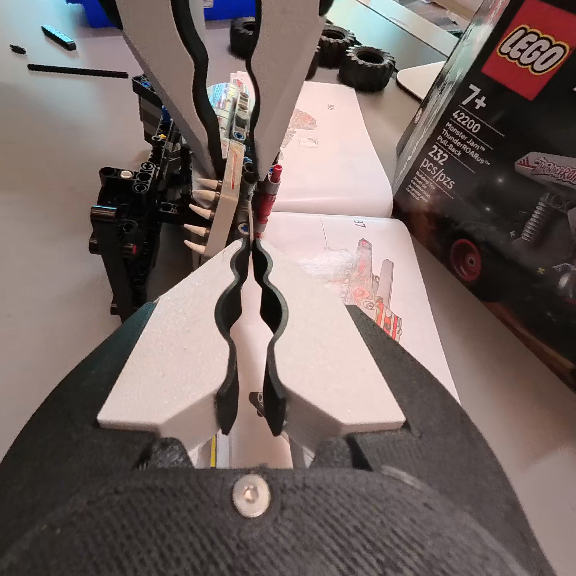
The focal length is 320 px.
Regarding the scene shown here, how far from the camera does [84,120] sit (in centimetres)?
25.0

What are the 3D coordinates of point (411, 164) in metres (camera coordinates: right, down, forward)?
(0.080, -0.084, 0.223)

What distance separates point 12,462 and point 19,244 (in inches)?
7.25

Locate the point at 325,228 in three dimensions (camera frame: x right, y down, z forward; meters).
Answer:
(0.023, -0.043, 0.226)

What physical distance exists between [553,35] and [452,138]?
56 millimetres

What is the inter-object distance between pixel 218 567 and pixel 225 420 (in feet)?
0.114

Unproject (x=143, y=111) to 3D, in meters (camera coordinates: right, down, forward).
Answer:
(-0.092, -0.112, 0.187)

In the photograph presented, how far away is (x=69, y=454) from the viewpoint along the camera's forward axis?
0.056 m

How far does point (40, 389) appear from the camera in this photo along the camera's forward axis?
0.478ft

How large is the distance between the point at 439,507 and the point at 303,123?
12.05 inches

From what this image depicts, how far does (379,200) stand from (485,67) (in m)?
0.095

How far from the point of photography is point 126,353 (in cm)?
7.5

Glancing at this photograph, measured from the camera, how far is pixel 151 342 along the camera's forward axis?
0.079 meters

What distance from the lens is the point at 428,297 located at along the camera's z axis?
0.219 metres

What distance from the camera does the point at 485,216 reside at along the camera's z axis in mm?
196

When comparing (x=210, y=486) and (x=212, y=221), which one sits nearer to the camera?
(x=210, y=486)

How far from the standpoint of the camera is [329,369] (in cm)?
7.7

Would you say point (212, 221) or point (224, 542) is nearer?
point (224, 542)

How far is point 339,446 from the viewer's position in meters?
0.063

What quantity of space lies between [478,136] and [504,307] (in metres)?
0.101
